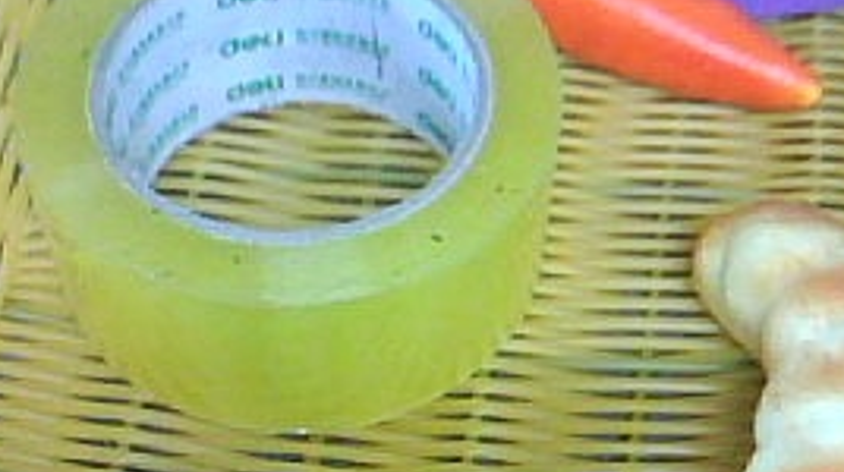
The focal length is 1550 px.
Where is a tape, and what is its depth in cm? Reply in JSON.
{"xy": [253, 4], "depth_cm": 34.4}
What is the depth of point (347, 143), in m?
0.37
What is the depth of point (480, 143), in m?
0.31
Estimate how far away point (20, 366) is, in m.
0.33
